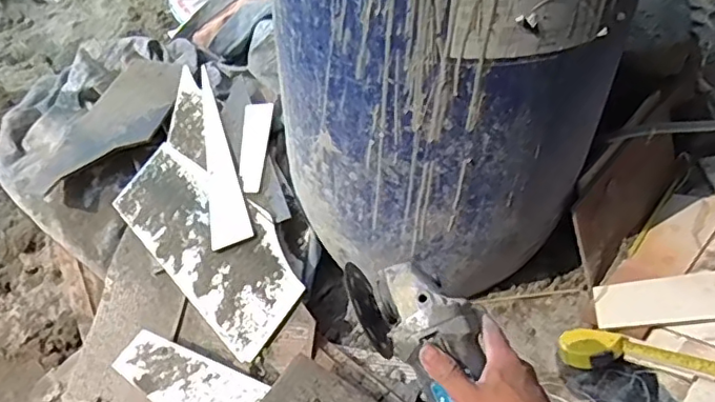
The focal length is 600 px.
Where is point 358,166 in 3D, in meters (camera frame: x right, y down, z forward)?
(0.001, -0.046, 0.807)

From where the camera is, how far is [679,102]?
3.691ft

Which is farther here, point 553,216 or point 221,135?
point 221,135

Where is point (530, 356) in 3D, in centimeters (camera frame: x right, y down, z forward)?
(27.1, 24.3, 94.7)

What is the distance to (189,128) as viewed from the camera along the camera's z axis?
3.766ft

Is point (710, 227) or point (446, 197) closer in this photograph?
point (446, 197)

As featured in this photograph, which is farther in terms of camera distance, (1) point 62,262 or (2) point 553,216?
(1) point 62,262

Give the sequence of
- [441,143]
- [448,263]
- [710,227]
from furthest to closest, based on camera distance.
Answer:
[710,227]
[448,263]
[441,143]

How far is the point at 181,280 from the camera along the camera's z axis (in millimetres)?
1006

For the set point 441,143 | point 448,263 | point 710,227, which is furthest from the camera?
point 710,227

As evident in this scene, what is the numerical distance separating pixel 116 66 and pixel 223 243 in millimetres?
525

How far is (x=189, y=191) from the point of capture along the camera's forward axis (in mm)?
1071

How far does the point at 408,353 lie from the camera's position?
1.700ft

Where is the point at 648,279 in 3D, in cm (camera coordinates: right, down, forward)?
(46.5, 12.5, 96.6)

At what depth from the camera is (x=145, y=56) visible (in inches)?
51.32

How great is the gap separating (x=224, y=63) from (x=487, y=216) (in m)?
0.734

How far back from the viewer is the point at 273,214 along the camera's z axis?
1.030 metres

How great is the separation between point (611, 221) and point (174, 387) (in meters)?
0.736

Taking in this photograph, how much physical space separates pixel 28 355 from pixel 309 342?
1.684 ft

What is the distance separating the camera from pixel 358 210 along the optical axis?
0.863 m

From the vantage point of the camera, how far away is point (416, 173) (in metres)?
0.775

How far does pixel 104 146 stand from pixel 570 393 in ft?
2.941

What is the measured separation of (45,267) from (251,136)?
1.433 ft
